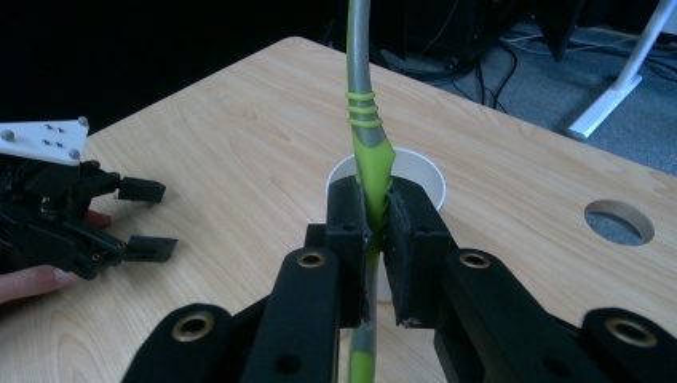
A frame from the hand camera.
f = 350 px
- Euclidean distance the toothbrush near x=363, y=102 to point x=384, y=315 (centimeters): 21.1
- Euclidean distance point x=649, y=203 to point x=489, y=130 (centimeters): 15.8
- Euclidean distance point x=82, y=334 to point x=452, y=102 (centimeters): 44.6
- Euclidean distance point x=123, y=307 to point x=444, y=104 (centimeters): 40.4
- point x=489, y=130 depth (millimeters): 394
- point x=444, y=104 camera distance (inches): 17.2
